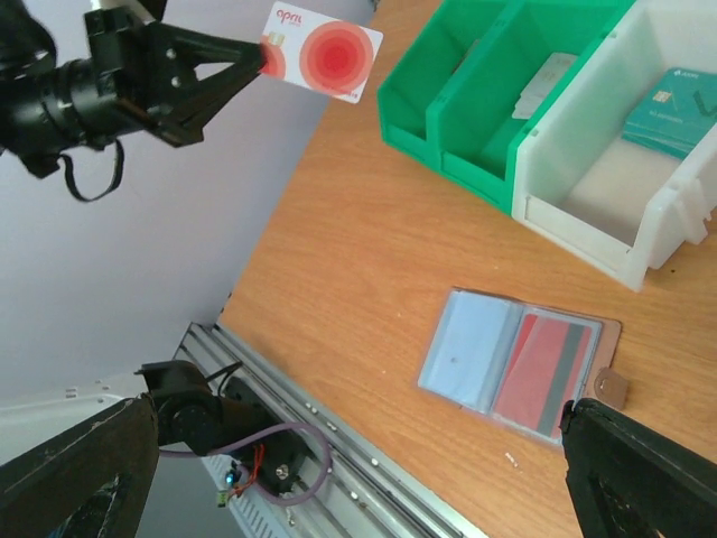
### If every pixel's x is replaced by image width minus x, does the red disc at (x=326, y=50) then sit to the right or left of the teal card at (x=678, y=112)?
right

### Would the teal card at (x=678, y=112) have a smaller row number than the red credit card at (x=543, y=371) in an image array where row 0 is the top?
yes

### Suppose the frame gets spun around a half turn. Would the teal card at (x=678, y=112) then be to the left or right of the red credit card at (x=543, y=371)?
left

